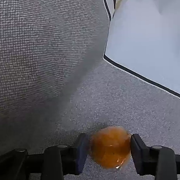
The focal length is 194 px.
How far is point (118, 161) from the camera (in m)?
0.151
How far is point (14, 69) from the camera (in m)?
0.084
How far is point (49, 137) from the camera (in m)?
0.172
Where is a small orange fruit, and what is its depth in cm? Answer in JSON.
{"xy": [110, 149], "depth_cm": 14.8}
